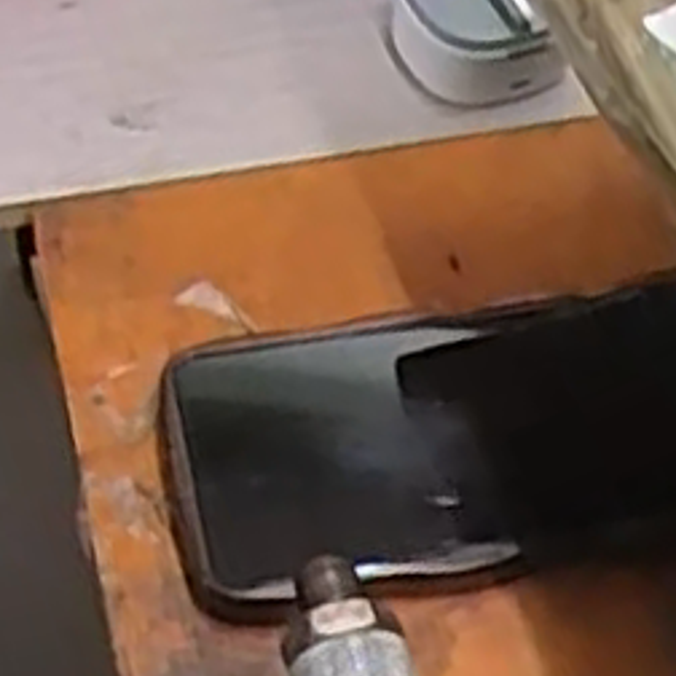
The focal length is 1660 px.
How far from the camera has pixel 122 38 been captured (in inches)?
20.90

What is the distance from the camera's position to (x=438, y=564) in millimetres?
413

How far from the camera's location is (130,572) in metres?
0.416

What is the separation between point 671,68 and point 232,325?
16.6 cm

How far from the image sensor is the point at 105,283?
473mm

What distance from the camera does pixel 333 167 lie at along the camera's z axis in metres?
0.507

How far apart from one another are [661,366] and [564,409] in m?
0.029

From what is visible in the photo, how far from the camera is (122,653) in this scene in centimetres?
39.9

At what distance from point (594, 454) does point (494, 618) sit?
0.052 m

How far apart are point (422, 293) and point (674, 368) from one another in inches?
2.95

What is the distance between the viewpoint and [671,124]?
334 mm

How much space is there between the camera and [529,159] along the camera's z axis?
0.511 metres

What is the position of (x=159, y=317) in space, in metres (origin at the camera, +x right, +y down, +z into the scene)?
(-0.050, -0.006, 0.465)

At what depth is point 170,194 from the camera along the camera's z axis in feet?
1.625

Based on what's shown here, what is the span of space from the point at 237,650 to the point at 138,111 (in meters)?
0.188

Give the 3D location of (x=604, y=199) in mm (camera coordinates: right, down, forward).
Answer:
(78, -41, 494)

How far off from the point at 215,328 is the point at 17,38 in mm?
130

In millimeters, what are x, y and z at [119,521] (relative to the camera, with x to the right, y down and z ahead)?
(-56, 47, 424)
